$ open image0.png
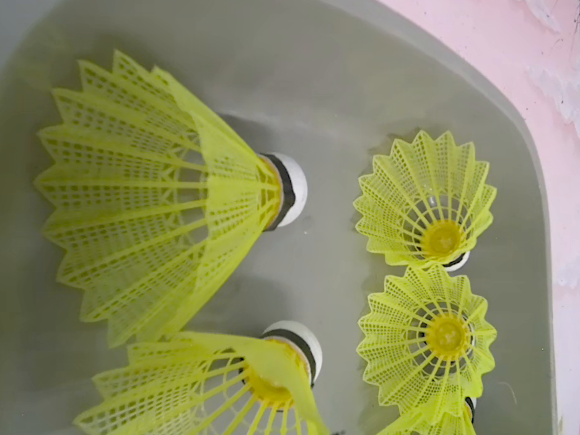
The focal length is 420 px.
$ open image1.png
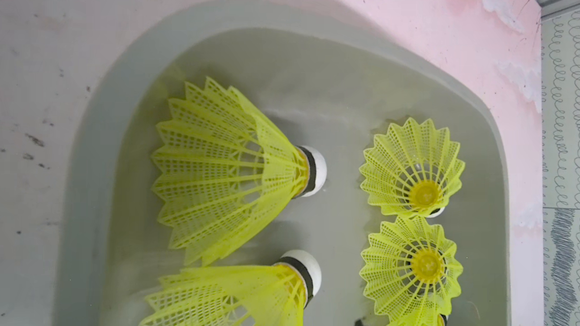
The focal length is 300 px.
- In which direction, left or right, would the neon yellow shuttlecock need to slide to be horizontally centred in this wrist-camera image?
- left
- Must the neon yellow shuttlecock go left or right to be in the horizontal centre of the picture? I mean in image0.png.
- left
